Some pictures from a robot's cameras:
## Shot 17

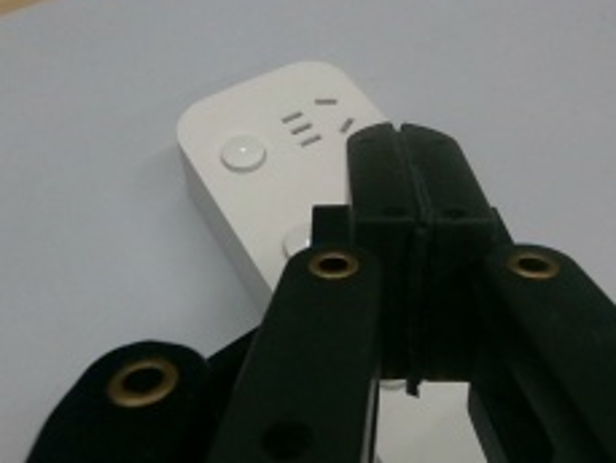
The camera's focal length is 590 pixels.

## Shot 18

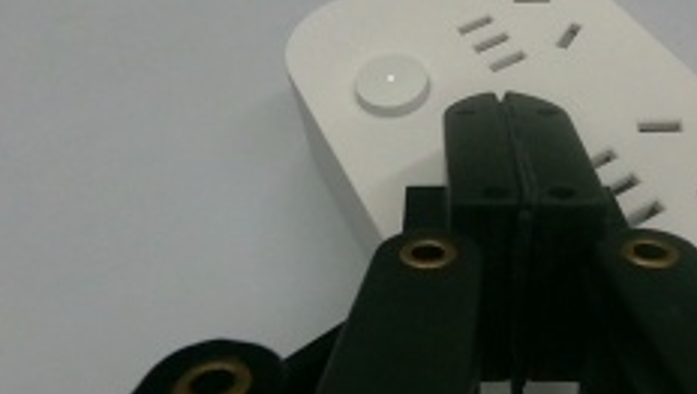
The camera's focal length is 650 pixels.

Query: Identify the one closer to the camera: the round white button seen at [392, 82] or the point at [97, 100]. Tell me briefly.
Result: Looks like the round white button seen at [392, 82].
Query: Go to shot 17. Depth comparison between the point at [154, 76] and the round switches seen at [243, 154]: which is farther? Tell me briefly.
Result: The point at [154, 76] is more distant.
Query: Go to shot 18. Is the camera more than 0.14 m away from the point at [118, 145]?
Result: yes
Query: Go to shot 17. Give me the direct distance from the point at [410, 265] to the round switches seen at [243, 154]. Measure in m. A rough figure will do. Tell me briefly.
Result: Approximately 0.12 m.
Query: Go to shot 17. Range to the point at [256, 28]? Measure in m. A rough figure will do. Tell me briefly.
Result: Roughly 0.29 m.
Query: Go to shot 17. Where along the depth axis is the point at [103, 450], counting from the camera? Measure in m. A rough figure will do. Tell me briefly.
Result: Approximately 0.06 m.
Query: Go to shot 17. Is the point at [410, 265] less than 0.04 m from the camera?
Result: no
